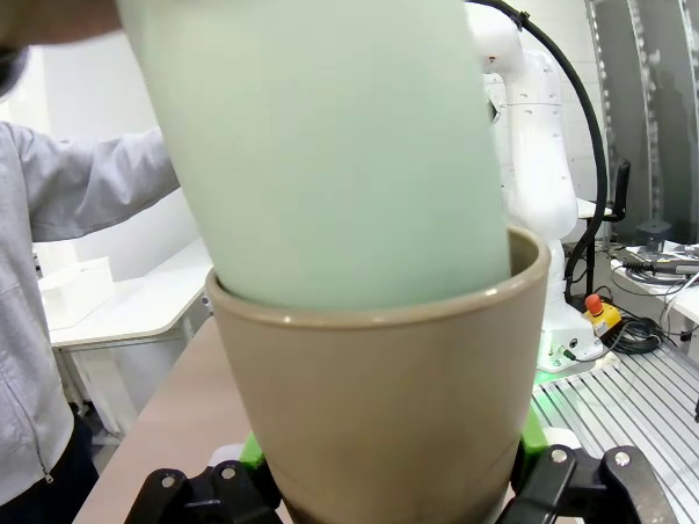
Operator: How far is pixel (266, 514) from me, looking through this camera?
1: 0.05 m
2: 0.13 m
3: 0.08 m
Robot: 3
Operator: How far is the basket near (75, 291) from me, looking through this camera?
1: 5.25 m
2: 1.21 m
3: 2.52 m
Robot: 2
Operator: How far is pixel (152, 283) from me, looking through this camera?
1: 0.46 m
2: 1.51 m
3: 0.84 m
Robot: 2
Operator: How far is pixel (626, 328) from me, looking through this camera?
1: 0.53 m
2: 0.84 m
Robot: 2
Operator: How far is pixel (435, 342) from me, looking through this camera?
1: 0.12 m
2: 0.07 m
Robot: 2
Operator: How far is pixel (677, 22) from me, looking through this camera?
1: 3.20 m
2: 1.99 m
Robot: 2
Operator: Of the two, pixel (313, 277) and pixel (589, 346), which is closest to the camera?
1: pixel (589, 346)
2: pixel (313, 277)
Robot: 2
